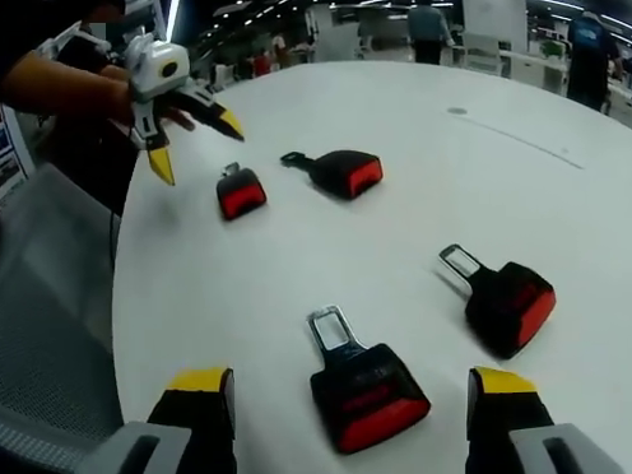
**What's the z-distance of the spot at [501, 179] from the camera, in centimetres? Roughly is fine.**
27 centimetres.

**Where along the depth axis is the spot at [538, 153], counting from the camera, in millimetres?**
311 millimetres.

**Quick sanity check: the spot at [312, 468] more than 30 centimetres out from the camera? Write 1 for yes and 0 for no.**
0

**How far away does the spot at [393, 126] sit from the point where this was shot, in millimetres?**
432 millimetres.

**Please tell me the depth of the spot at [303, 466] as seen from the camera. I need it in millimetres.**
109 millimetres.

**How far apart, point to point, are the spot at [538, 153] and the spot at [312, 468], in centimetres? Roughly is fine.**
49 centimetres.

